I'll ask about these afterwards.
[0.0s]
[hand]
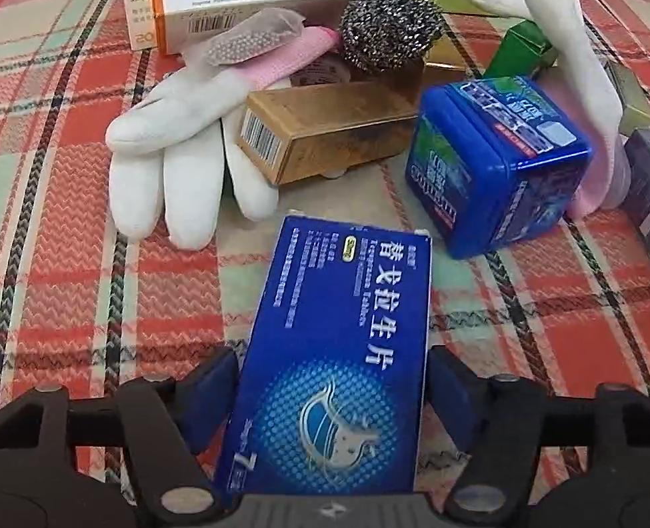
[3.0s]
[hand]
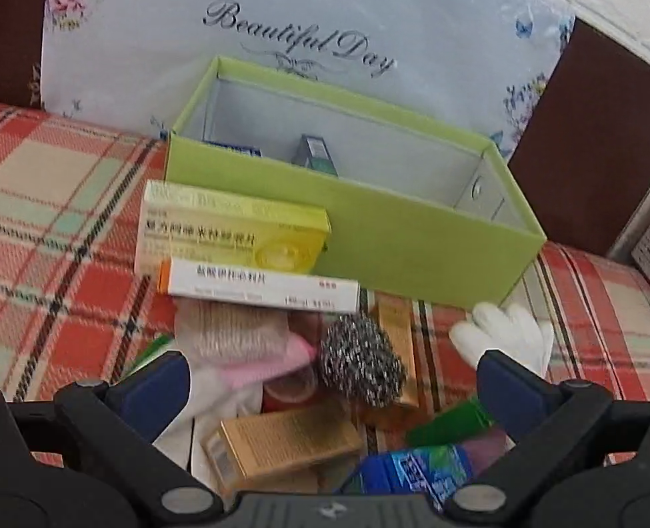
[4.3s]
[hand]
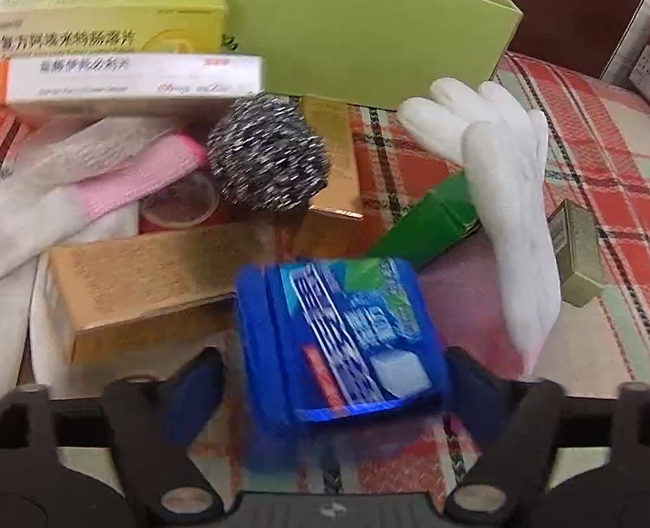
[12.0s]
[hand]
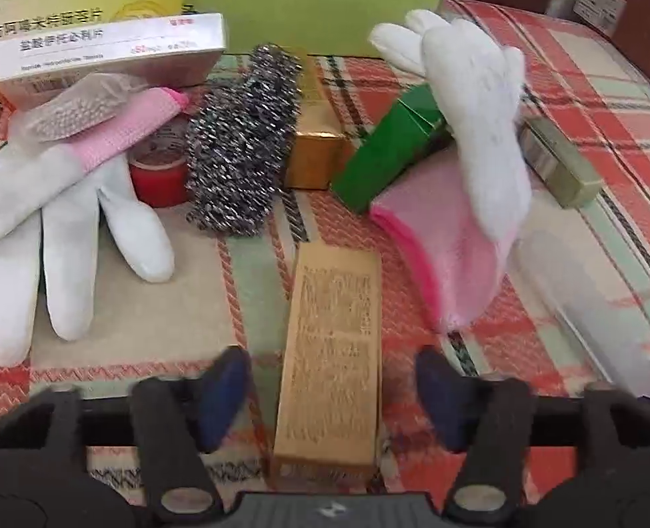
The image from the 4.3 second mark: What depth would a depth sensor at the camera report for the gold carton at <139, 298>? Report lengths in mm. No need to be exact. 146 millimeters
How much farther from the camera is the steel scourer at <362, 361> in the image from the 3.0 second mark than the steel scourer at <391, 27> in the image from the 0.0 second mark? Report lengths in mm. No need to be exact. 45 millimeters
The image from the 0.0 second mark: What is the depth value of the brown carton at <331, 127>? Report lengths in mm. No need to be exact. 189 millimeters
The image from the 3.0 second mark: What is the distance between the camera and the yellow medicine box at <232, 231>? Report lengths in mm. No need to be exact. 307 millimeters
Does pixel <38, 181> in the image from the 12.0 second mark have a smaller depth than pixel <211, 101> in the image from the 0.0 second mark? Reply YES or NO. YES
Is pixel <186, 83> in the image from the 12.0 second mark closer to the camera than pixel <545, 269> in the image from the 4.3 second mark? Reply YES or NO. NO
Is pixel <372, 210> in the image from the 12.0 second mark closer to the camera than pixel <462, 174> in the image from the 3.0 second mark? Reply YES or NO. YES
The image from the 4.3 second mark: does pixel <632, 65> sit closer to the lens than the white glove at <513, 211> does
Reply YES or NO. NO
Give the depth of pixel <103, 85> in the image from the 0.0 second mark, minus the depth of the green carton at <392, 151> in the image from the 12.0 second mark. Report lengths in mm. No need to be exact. 60 millimeters
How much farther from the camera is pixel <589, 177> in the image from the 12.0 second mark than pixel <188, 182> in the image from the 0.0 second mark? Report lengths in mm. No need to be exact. 64 millimeters
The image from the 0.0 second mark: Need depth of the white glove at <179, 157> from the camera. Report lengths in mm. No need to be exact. 195 millimeters
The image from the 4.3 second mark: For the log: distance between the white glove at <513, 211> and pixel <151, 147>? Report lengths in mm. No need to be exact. 135 millimeters
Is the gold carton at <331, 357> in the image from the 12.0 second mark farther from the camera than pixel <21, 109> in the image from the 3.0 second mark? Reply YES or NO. NO
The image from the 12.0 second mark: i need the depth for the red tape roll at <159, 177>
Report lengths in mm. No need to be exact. 201 millimeters
